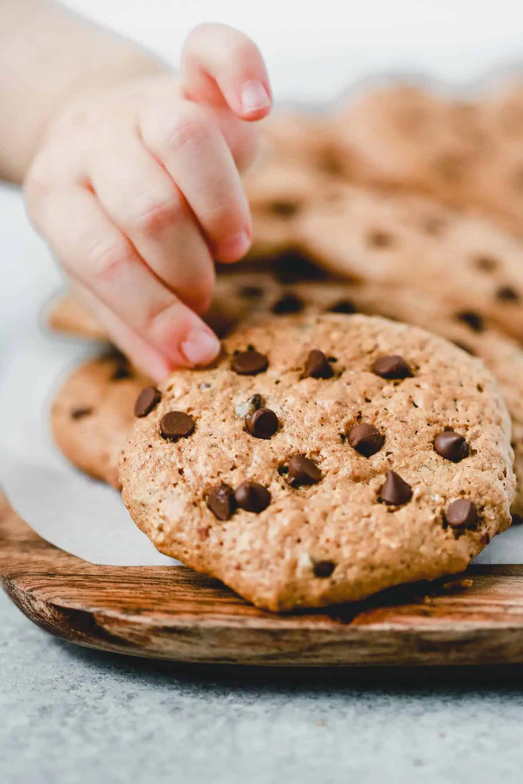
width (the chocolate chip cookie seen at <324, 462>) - 8 cm
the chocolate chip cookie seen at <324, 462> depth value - 23 cm
